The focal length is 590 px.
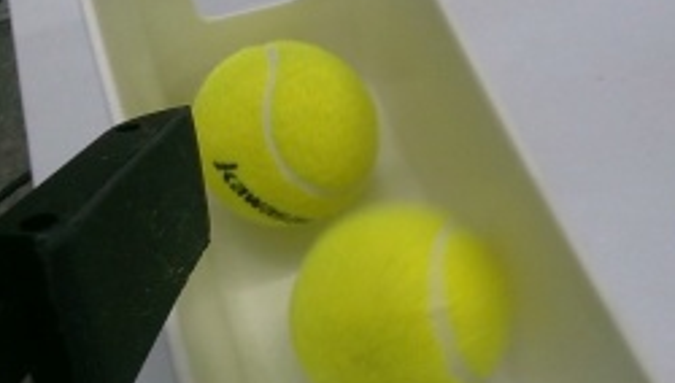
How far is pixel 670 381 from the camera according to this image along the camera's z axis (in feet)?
0.678

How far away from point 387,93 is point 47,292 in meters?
0.188

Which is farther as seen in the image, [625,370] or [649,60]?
[649,60]

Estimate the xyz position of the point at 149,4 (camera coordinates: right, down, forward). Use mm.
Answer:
(-64, -65, 212)

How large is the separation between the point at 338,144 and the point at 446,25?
51mm

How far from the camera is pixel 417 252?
0.164 m

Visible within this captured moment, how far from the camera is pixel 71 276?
2.68 inches

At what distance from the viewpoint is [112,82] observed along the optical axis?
16.0 cm

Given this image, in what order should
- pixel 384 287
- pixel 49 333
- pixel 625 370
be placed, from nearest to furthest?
pixel 49 333 < pixel 625 370 < pixel 384 287

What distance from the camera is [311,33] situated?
9.40 inches

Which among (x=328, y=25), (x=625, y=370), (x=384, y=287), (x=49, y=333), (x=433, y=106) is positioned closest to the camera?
(x=49, y=333)

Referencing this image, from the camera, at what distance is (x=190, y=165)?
9.5 cm

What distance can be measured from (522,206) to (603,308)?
3.6cm

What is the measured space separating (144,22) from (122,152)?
0.146 metres

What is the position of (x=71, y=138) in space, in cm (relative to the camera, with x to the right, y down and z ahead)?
(-11.3, -2.3, 27.0)

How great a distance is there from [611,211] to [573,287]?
4.72 inches

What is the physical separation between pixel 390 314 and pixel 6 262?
0.108 m

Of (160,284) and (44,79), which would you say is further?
(44,79)

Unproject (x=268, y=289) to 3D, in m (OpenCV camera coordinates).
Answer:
(-0.025, 0.037, 0.227)

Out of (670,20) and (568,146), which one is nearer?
(568,146)

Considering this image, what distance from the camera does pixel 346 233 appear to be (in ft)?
0.577

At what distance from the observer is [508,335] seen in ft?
0.609

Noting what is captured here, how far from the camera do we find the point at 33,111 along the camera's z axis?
0.278 meters
